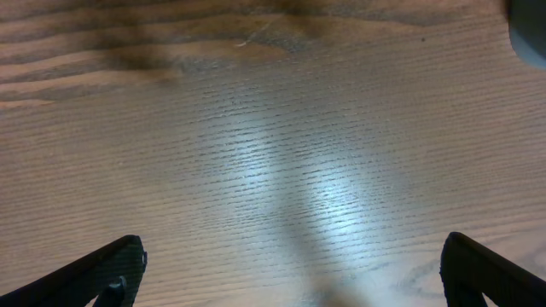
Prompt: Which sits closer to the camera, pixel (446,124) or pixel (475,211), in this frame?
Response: Pixel (446,124)

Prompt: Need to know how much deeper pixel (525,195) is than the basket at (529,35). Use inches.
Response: 2.6 inches

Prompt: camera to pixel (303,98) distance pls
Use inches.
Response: 6.6 inches

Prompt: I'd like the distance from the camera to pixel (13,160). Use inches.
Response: 6.6 inches

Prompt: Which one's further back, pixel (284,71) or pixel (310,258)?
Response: Pixel (310,258)

